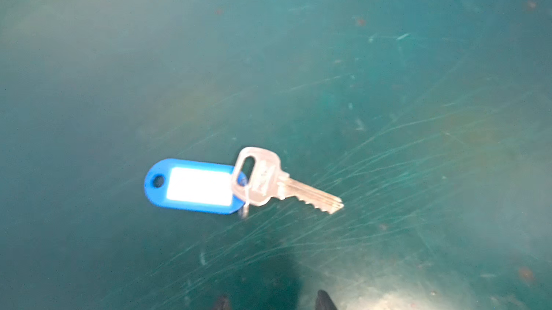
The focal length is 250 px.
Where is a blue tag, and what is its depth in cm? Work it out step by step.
Pixel: (184, 184)
Edges: (145, 180), (231, 190)
Size in the image = √((231 − 145)² + (190 − 180)²) = 87 px
True size ≈ 4.2 cm
Depth = focal length × true size / size in the image = 250 × 4.2 / 87 = 12.1 cm
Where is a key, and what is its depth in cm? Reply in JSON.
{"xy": [272, 183], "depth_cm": 11.8}
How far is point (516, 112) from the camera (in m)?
0.126
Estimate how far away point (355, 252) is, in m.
0.113
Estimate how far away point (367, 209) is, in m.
0.117
